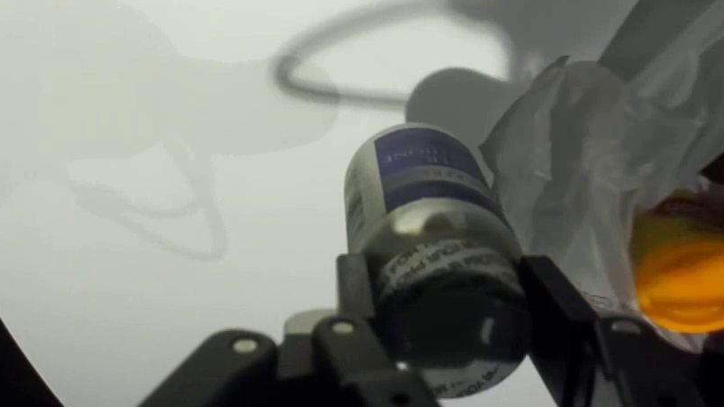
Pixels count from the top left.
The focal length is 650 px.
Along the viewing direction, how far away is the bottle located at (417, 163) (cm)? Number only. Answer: 19.8
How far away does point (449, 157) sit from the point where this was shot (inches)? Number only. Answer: 8.0
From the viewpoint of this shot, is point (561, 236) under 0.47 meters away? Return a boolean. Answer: true
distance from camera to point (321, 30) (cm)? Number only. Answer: 30.9
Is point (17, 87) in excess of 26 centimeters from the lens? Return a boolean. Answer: true
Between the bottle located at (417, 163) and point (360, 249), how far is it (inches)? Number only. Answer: 1.4
